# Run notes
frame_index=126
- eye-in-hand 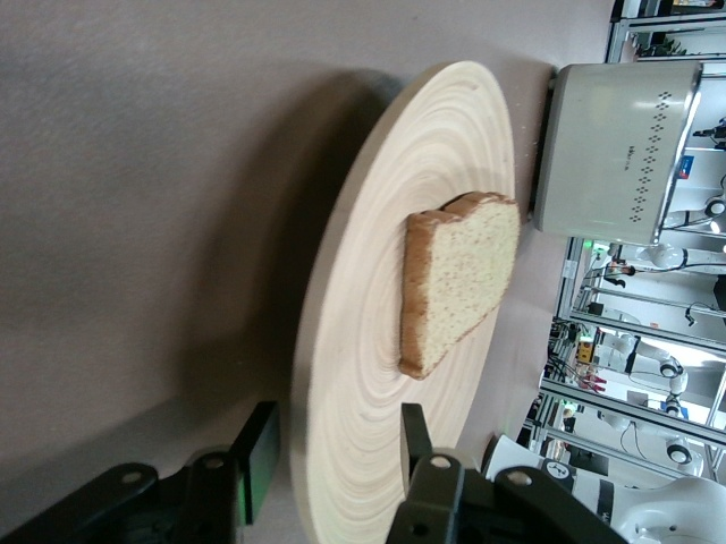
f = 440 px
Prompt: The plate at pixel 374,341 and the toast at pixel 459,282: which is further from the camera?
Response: The toast

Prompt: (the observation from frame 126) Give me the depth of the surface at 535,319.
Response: Roughly 40.0 in

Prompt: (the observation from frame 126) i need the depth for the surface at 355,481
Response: Roughly 9.9 in

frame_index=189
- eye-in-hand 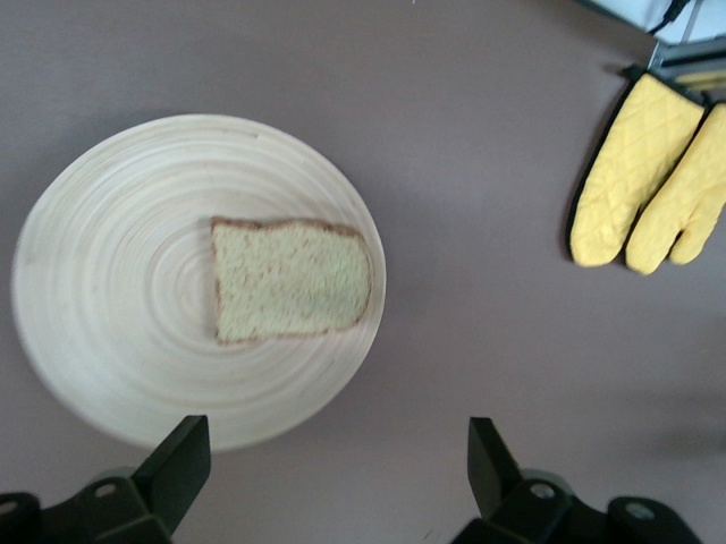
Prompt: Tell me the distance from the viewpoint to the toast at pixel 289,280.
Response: Roughly 15.8 in

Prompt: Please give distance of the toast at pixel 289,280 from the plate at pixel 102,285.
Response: Roughly 6.1 in

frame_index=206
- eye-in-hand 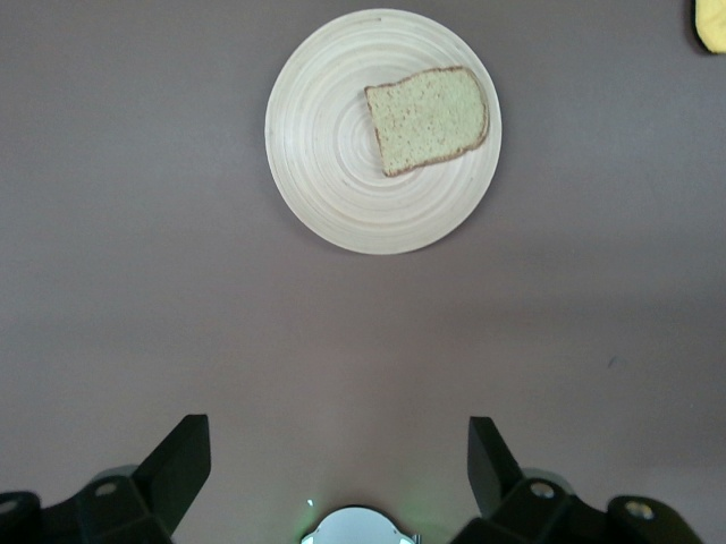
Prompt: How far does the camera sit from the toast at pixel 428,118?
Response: Roughly 22.0 in

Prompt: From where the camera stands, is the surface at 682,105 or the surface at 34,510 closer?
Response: The surface at 34,510

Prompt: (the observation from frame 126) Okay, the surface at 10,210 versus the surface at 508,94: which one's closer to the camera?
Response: The surface at 10,210

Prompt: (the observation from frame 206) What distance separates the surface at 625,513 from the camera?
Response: Roughly 3.7 in

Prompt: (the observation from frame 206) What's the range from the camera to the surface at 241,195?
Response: Roughly 24.6 in

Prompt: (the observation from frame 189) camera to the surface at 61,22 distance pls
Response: Roughly 12.6 in

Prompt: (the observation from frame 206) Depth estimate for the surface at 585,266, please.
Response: Roughly 24.3 in

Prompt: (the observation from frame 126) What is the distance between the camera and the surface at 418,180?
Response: Roughly 10.3 in

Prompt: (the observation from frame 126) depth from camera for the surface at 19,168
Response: Roughly 4.2 in

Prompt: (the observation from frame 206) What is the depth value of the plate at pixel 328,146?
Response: Roughly 23.4 in

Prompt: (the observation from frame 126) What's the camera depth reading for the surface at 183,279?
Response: Roughly 6.1 in

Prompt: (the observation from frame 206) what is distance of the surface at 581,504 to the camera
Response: Roughly 4.3 in

